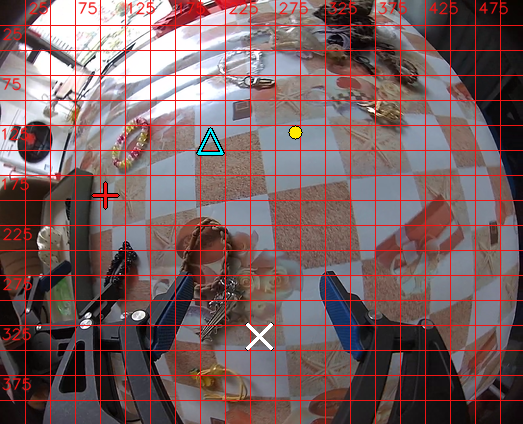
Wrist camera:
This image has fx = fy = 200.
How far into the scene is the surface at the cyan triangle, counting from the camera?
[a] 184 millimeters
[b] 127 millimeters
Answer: a
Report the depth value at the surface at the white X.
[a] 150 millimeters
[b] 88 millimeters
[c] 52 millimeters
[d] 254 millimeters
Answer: a
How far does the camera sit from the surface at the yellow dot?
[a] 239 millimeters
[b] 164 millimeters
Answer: b
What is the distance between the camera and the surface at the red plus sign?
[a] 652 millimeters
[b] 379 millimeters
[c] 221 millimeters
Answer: c
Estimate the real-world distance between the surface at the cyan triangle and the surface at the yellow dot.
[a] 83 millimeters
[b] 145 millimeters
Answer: a
